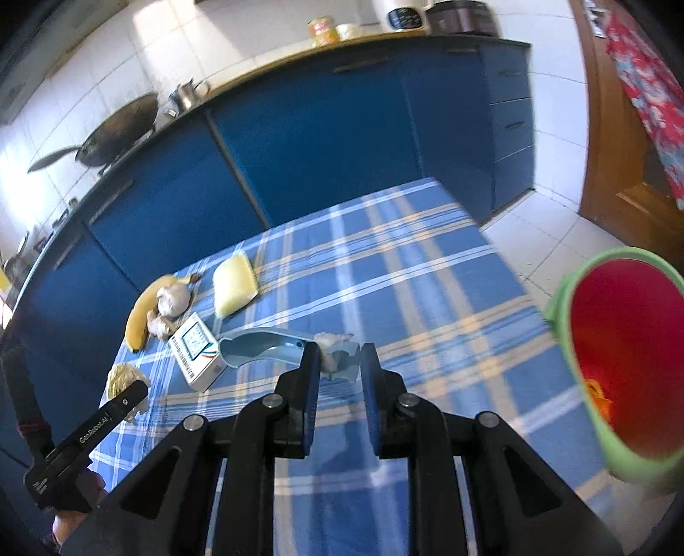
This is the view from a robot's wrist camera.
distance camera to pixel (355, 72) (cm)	47
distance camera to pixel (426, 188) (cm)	33
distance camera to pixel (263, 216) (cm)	60
